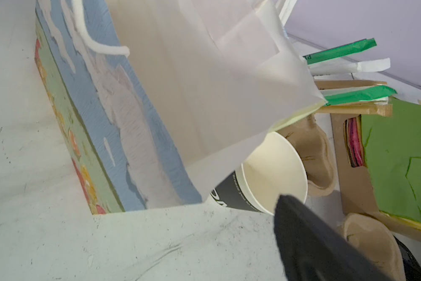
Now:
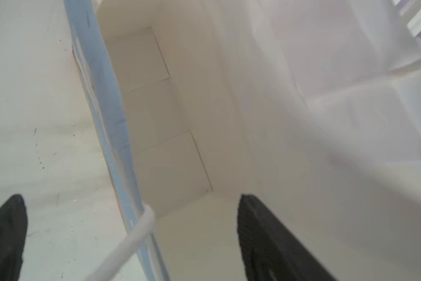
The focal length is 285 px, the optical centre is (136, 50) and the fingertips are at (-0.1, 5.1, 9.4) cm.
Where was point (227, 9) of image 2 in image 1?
out of view
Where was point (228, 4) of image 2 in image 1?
out of view
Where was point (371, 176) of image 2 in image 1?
[255, 76]
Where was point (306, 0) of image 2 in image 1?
out of view
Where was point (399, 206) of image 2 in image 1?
[270, 88]
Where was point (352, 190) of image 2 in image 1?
[248, 92]
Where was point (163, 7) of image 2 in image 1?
[113, 15]
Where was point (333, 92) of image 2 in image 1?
[229, 30]
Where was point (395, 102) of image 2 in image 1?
[259, 24]
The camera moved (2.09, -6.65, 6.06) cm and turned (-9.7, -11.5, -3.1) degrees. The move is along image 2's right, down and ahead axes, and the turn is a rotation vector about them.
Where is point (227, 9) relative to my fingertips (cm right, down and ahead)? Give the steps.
Same point in image 1: out of view, so can't triangulate
Estimated depth ≈ 21.0 cm
Right of the camera = (x - centre x) * depth / focal length = (227 - 136) * 21.0 / 285 = 6.7 cm
Down from the camera = (y - centre y) * depth / focal length = (9 - 50) * 21.0 / 285 = -3.0 cm
From the fingertips = (right, down, depth) - fingertips = (6.7, -3.0, 21.0) - (-0.1, 5.1, 9.4) = (6.8, -8.1, 11.6) cm
Between the fingers? no
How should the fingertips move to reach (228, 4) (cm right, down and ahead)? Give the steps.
Same point in image 1: out of view, so can't triangulate
Estimated depth ≈ 20.8 cm
Right of the camera ≈ 6.7 cm
Down from the camera ≈ -3.1 cm
From the fingertips = (right, down, depth) - fingertips = (6.7, -3.1, 20.8) - (-0.1, 5.1, 9.4) = (6.8, -8.2, 11.4) cm
Between the fingers? no
